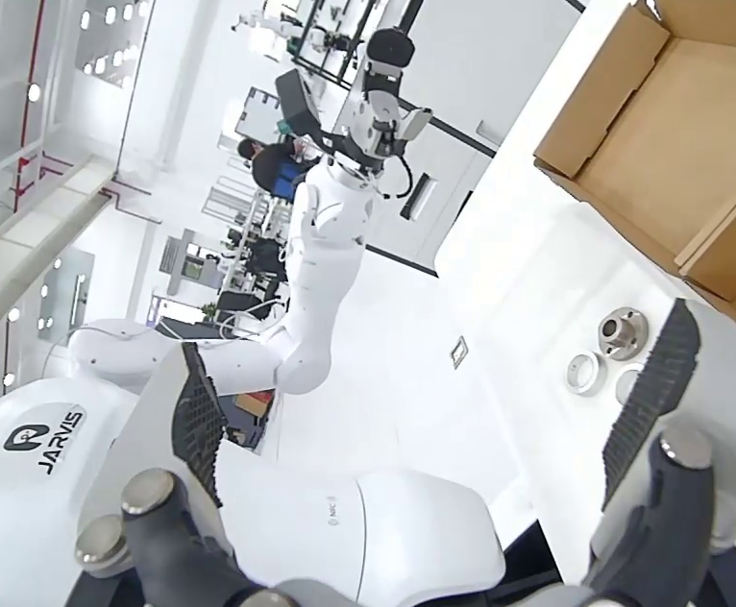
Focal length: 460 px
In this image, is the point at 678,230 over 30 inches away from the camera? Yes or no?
no

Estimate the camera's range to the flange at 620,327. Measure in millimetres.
roughly 419 millimetres

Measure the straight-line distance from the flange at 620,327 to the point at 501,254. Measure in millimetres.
roughly 337 millimetres

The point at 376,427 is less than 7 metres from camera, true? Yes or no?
yes

